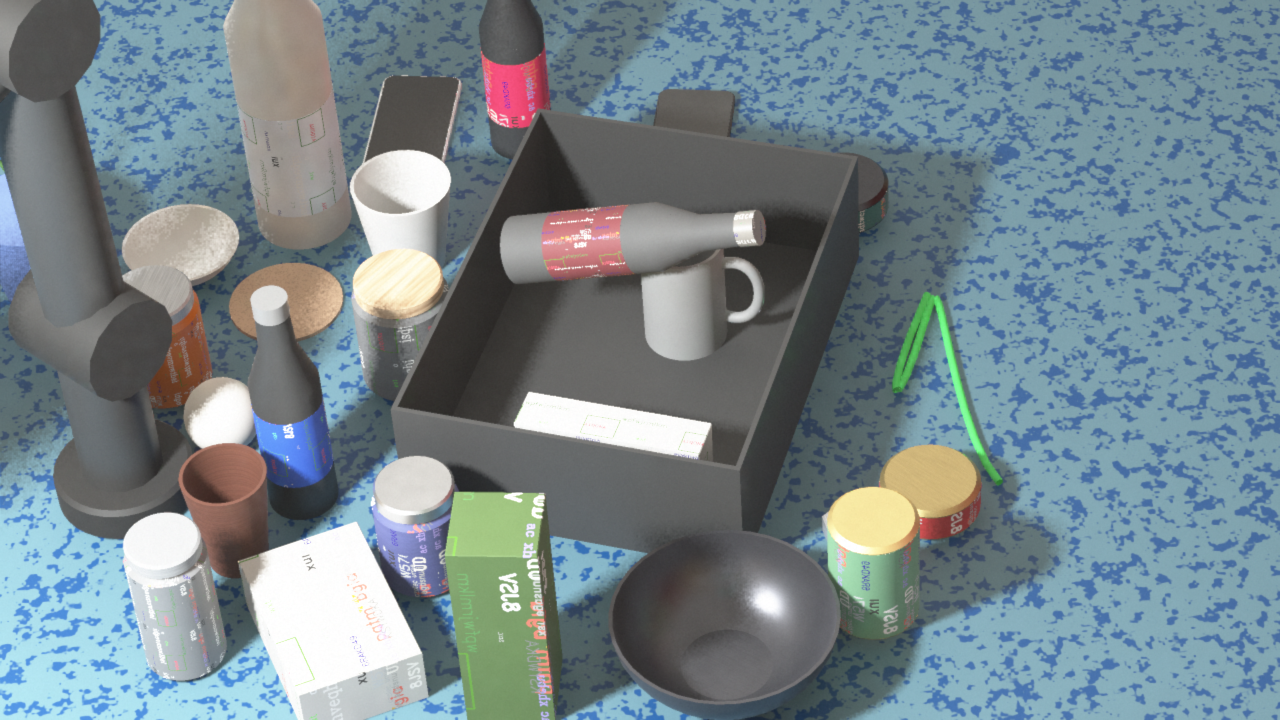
range the jar at pixel (394, 314) to the box at pixel (333, 627) - 1.0 feet
measured depth of pixel (159, 543) - 8.6 feet
depth reading for pixel (244, 75) - 9.6 feet
the box at pixel (333, 627) range from camera - 8.7 feet
the jar at pixel (394, 314) camera depth - 9.3 feet
